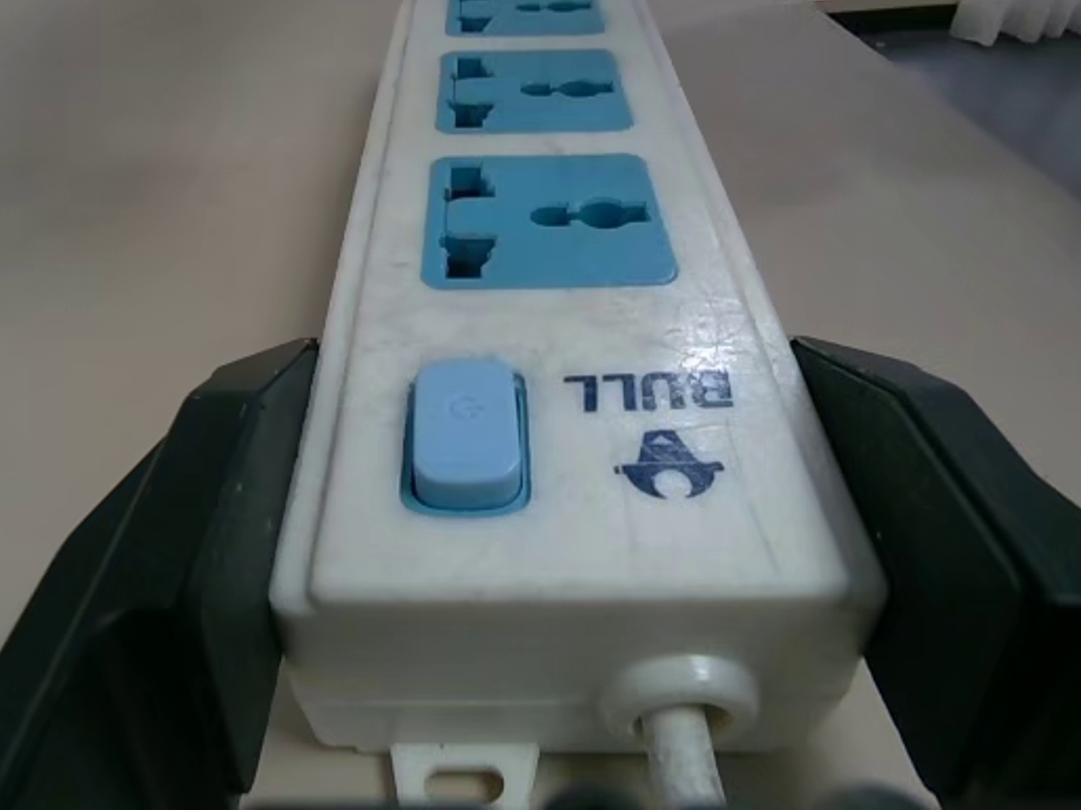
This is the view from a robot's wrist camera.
Question: The blue switch — how wide is it in reality in centimetres? Leave out the unit.
Answer: 1.2

Question: What's the depth of the power strip in this frame in centimetres? Leave out the unit.
Answer: 10.0

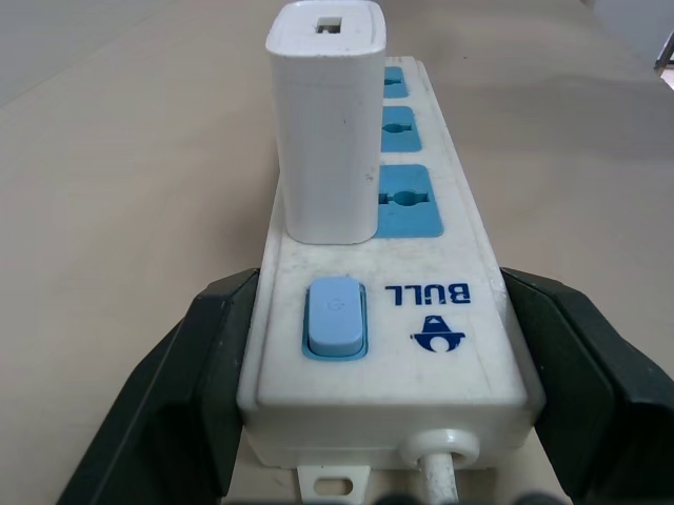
Question: What's the depth of the blue switch in this frame in centimetres? Leave out the unit.
Answer: 8.2

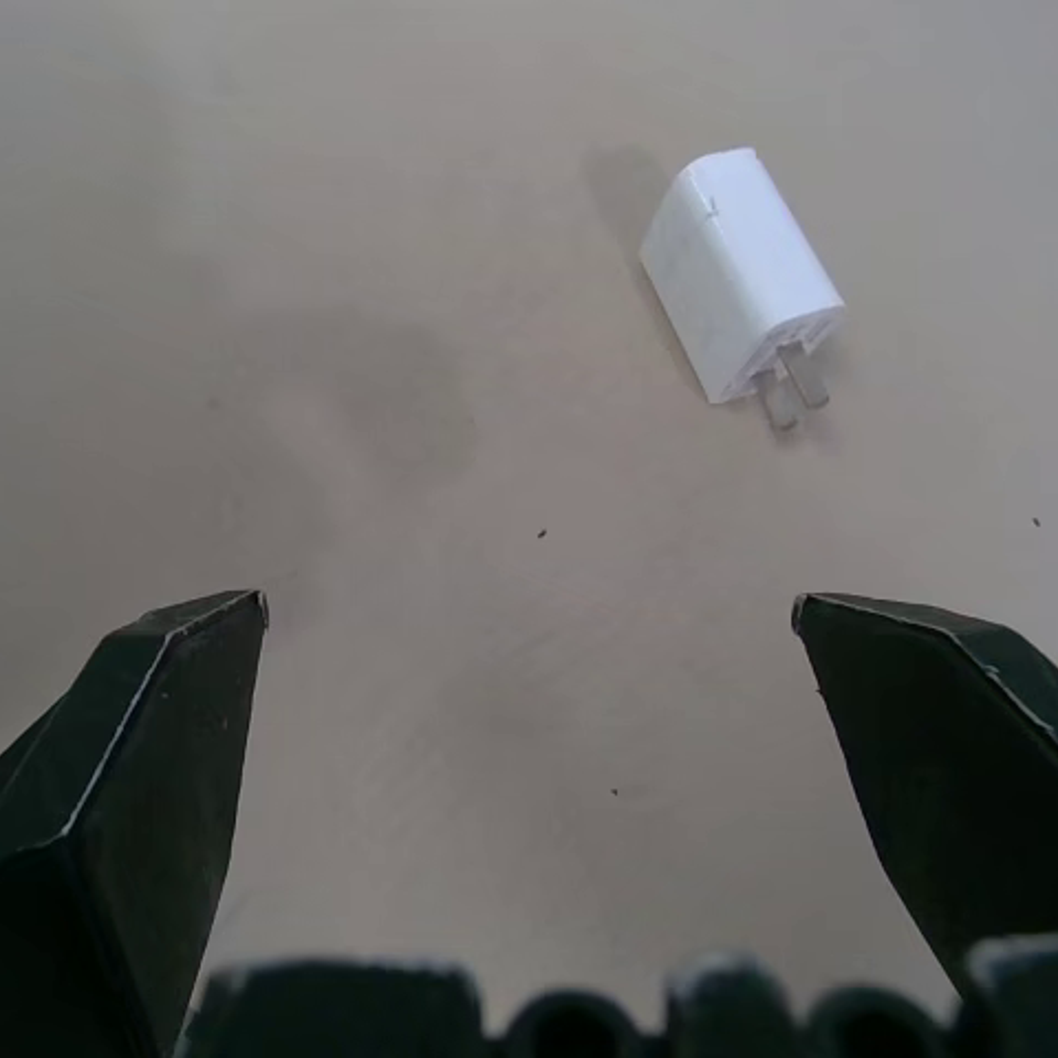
Question: What's the depth of the charger in this frame in centimetres? Leave out the unit.
Answer: 17.4

